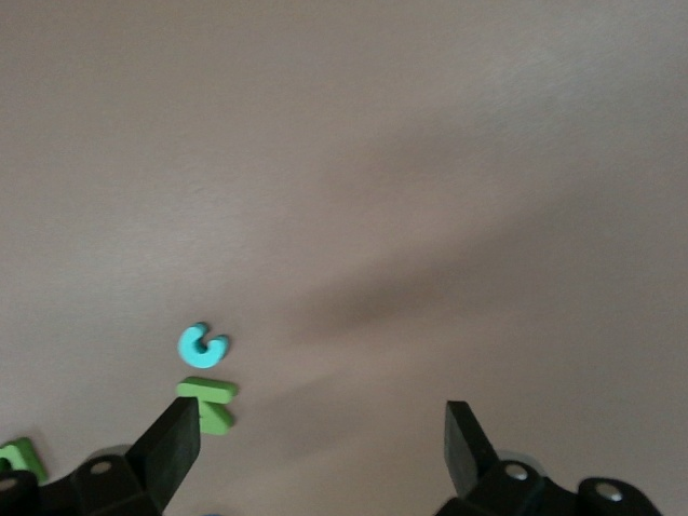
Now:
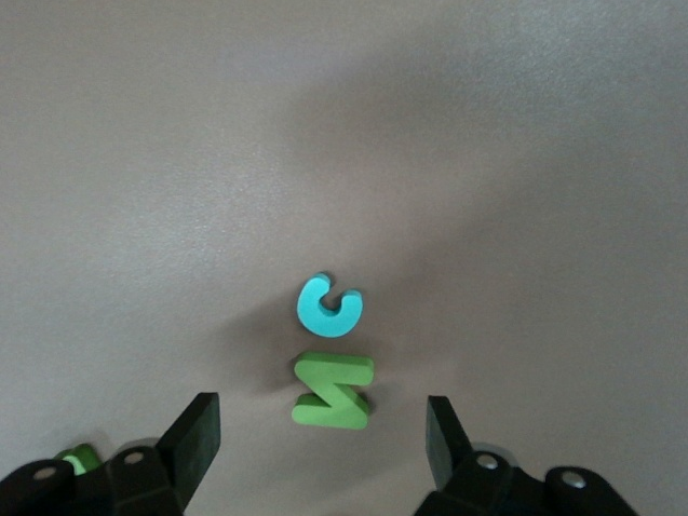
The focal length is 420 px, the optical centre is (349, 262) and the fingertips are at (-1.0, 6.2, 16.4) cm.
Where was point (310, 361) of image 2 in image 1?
[186, 384]
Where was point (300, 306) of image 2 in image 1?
[180, 345]
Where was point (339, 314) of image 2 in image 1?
[208, 352]
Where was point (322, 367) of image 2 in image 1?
[194, 389]
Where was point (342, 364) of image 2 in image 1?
[209, 387]
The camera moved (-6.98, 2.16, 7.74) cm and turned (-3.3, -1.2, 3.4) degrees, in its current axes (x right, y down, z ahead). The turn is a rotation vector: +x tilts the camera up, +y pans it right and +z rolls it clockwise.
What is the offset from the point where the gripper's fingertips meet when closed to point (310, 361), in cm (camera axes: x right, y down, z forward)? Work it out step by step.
Same point in image 1: (186, 384)
Lens distortion: small
Without the rotation = (186, 384) rotated by (3.3, 1.2, -3.4) degrees = (205, 366)
Disparity in x = 205 - 310 = -105 px
Pixels from centre = 205 - 349 = -144 px
Depth = (focal length · move right - pixels from centre · move ahead) / disparity = (420 · (-6.98) - (-144) · 7.74) / (-105) = (-2931.6 - (-1114.56)) / (-105) = -1817.04 / (-105) = 17.3 cm
Right of the camera = (x - centre x) · depth / focal length = (310 - 349) · 17.3 / 420 = -1.6 cm
Down from the camera = (y - centre y) · depth / focal length = (361 - 262) · 17.3 / 420 = 4.1 cm
Offset = (right, down, depth) - fingertips = (-1.6, 4.1, 17.3) - (-1.0, 6.2, 16.4) = (-0.6, -2.1, 0.9) cm
Between the fingers? no
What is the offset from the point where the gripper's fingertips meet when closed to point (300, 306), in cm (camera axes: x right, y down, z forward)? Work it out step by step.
Same point in image 1: (180, 345)
Lens distortion: small
Without the rotation = (180, 345) rotated by (3.3, 1.2, -3.4) degrees = (196, 329)
Disparity in x = 196 - 300 = -104 px
Pixels from centre = 196 - 349 = -153 px
Depth = (focal length · move right - pixels from centre · move ahead) / disparity = (420 · (-6.98) - (-153) · 7.74) / (-104) = (-2931.6 - (-1184.22)) / (-104) = -1747.38 / (-104) = 16.8 cm
Right of the camera = (x - centre x) · depth / focal length = (300 - 349) · 16.8 / 420 = -2.0 cm
Down from the camera = (y - centre y) · depth / focal length = (306 - 262) · 16.8 / 420 = 1.8 cm
Offset = (right, down, depth) - fingertips = (-2.0, 1.8, 16.8) - (-1.0, 6.2, 16.4) = (-1.0, -4.4, 0.4) cm
Between the fingers? no
